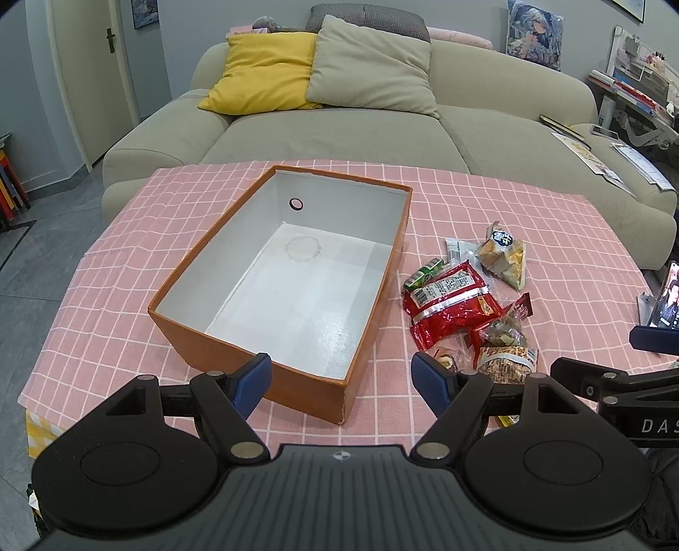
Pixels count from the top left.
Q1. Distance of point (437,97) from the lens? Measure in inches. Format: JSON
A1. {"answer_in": 42.1}

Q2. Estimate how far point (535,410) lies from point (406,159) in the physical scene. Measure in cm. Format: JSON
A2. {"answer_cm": 72.7}

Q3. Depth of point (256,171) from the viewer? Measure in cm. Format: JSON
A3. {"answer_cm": 65.7}

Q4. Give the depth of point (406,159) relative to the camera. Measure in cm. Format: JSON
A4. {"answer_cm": 70.4}

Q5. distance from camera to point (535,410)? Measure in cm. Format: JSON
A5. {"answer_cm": 6.5}

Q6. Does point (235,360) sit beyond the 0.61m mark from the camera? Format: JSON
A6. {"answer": false}

